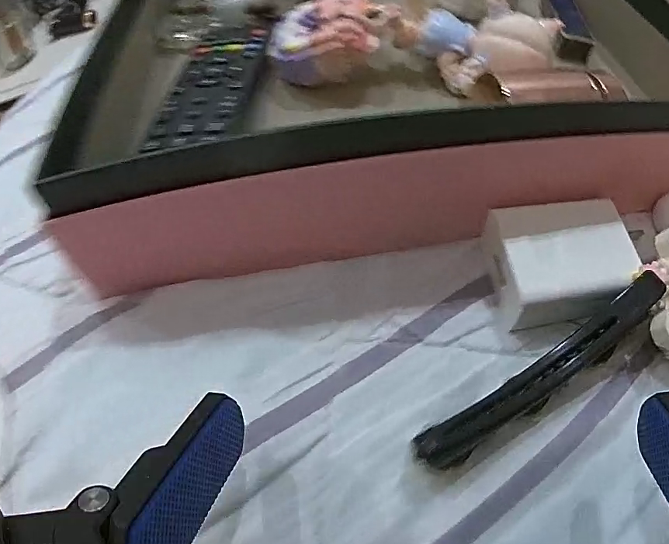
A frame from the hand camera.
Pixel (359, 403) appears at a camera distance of 0.140 m.
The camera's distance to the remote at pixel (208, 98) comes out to 0.198 m.
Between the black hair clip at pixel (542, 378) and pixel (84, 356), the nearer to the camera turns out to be the black hair clip at pixel (542, 378).
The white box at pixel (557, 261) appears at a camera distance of 0.141 m.
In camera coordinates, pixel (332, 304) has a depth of 0.159 m.
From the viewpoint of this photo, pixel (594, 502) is 0.114 m away.
